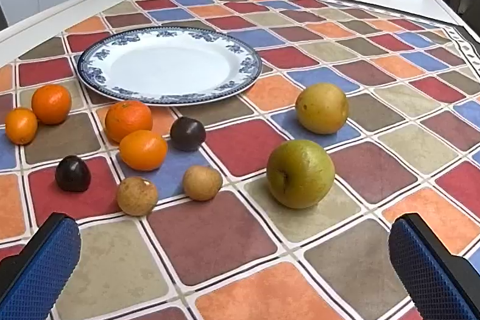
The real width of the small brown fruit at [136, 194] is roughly 1 inch.
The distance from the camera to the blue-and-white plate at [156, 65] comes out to 18 inches.
